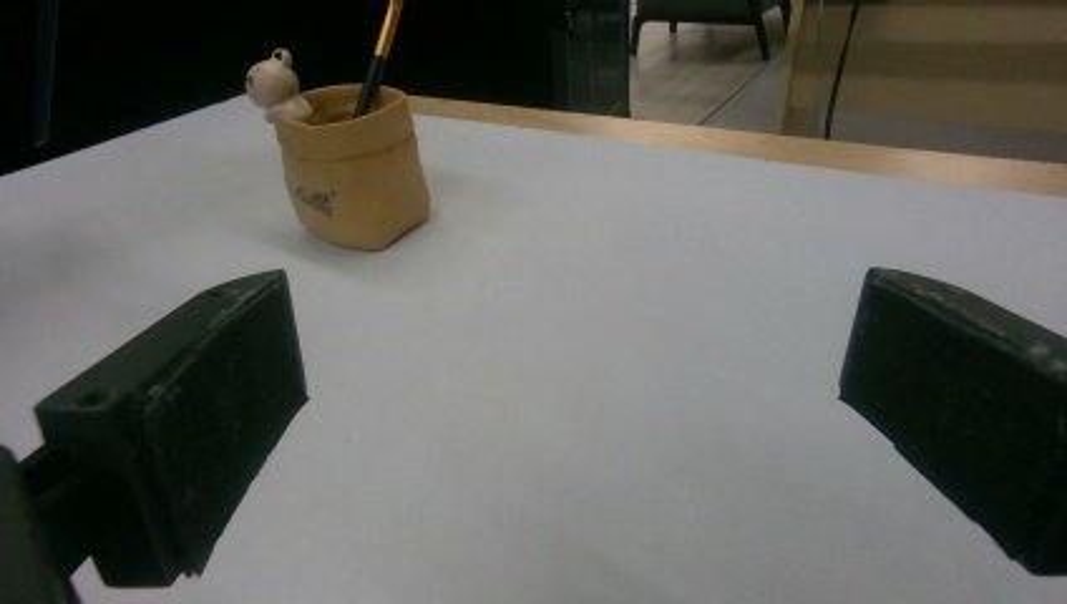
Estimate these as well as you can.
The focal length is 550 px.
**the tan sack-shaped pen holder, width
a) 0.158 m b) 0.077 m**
b

